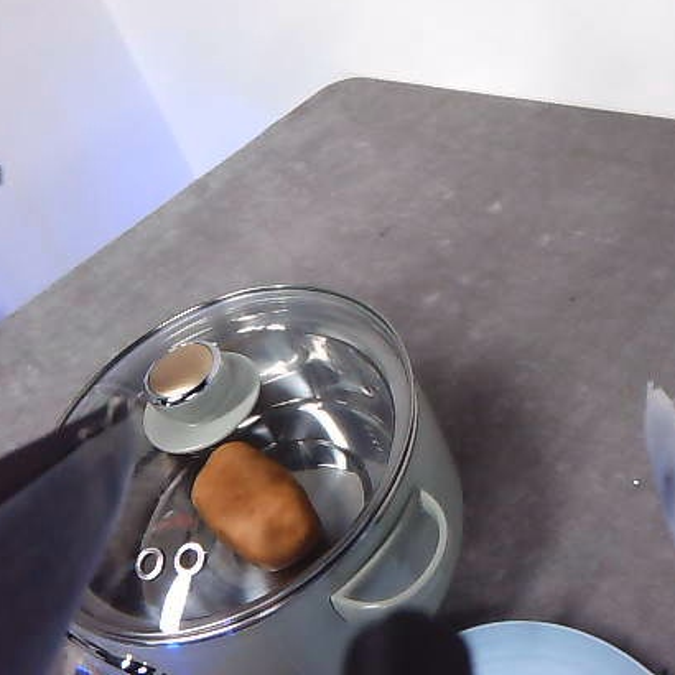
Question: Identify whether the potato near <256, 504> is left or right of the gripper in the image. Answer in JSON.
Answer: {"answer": "left"}

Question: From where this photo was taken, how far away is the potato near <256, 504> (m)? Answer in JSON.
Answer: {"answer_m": 0.445}

